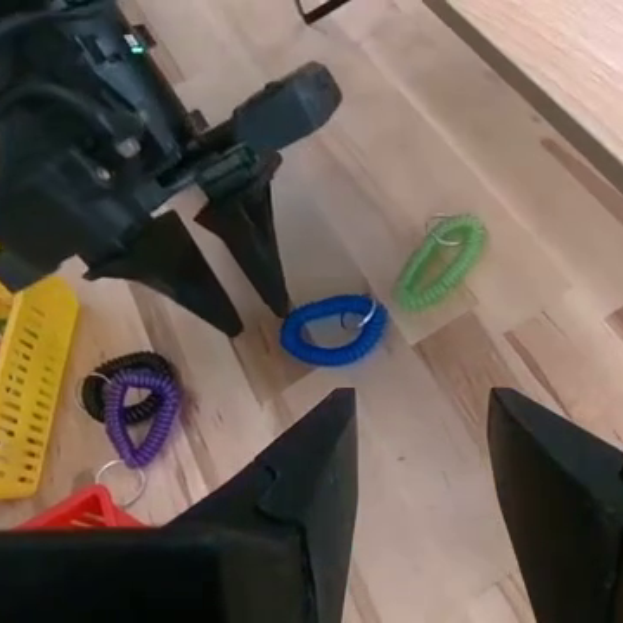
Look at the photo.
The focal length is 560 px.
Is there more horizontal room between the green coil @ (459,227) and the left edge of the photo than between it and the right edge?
yes

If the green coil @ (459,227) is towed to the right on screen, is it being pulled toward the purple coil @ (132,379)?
no

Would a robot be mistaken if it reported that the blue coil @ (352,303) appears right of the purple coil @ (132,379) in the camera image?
no

